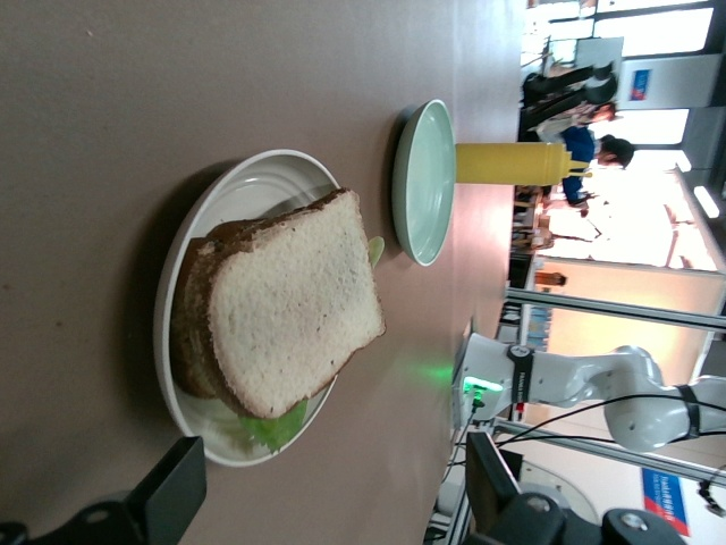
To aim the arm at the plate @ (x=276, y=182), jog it 49 mm to the left and 113 mm up.
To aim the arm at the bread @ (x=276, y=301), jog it 40 mm to the left and 42 mm up.
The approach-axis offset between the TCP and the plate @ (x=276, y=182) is 133 mm.
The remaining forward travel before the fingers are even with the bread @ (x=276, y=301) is 82 mm.
